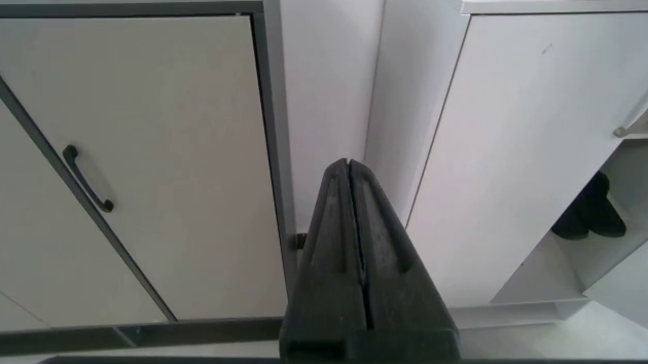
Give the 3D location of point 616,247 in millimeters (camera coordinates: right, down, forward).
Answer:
(563, 126, 652)

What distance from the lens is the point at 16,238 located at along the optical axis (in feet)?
1.47

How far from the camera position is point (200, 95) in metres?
0.30

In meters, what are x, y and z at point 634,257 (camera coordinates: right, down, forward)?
(0.567, 0.139, 0.620)

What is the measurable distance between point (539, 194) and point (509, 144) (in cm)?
12.8

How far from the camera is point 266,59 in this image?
282 mm

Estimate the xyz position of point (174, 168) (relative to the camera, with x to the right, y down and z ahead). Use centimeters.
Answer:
(-16.4, -1.5, 36.8)

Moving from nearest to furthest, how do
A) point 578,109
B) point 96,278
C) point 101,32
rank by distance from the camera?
1. point 101,32
2. point 578,109
3. point 96,278

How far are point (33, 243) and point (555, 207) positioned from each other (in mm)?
732

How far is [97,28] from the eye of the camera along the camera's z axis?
0.26m

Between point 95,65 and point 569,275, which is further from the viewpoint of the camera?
point 569,275

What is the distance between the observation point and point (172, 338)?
29.86 inches

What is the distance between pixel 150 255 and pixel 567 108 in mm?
556

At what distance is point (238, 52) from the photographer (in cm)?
27.8

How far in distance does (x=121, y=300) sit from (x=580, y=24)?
0.73m

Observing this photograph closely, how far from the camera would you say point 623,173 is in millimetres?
644

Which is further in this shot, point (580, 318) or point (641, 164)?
point (580, 318)

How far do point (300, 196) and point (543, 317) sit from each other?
659 millimetres

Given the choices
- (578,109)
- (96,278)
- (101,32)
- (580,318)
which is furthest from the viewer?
(580,318)

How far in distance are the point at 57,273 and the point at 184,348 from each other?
14.16 inches

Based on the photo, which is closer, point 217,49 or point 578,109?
point 217,49

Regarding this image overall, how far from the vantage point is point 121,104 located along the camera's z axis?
1.012 ft

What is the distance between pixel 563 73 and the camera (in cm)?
31.9
